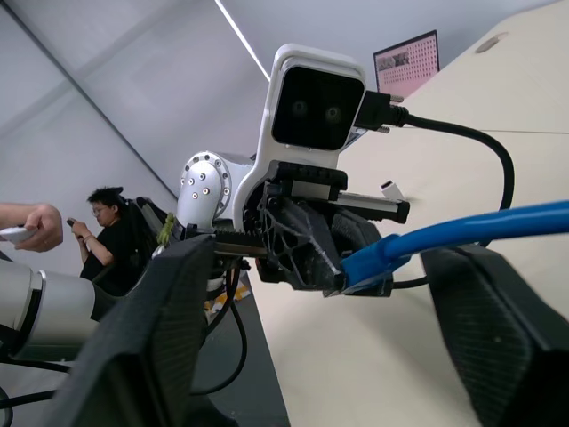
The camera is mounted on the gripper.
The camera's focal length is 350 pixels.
How far does the camera sit from the spot at x=324, y=393, in mm?
284 mm
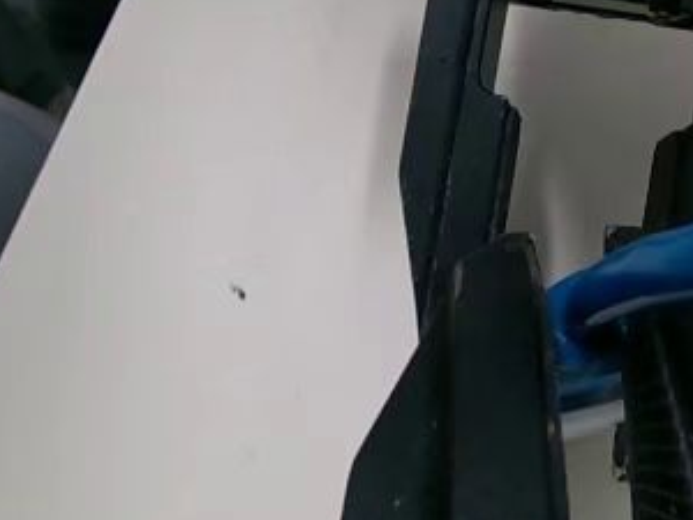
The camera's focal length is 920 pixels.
How far does the camera sit from the spot at x=479, y=329, in mm?
75 mm
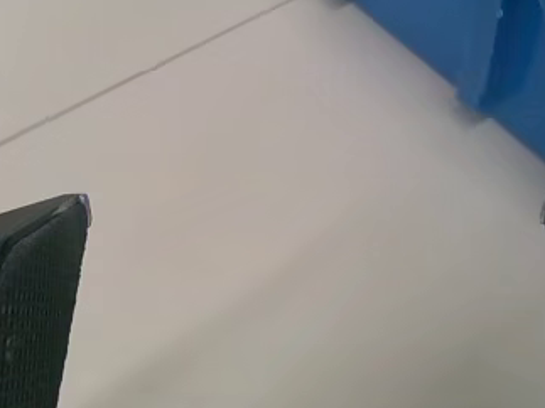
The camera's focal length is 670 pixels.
How far does the camera sit from the spot at x=0, y=145, in mm?
268 mm
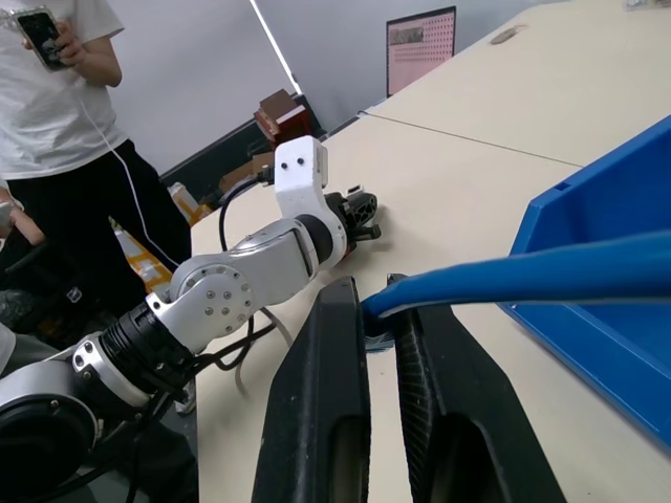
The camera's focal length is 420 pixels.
How far does the camera sit from the spot at x=648, y=412, in mm?
162 mm
